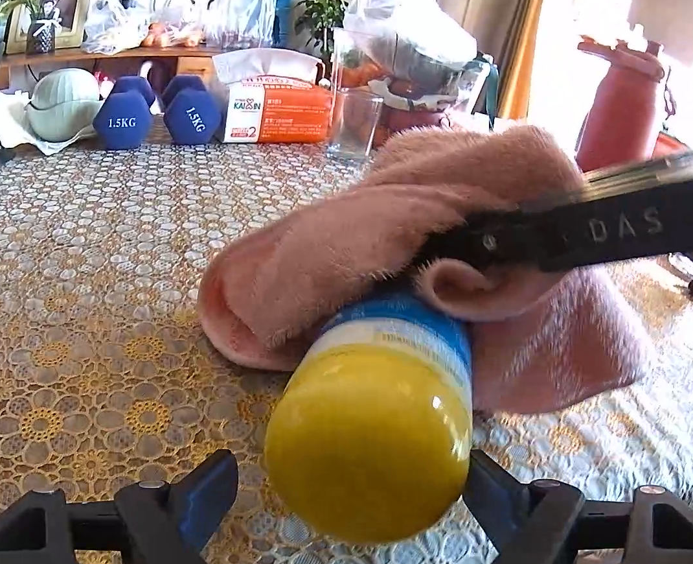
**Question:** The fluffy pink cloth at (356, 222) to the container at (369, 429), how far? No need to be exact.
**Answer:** roughly 8cm

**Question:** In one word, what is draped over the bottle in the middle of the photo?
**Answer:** Towel

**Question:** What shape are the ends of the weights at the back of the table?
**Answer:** The ends of the weights are hexagonal.

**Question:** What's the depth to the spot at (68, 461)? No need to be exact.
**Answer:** roughly 15cm

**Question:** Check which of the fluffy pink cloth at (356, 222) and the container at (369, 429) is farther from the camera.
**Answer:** the fluffy pink cloth

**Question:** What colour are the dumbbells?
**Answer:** Dark blue

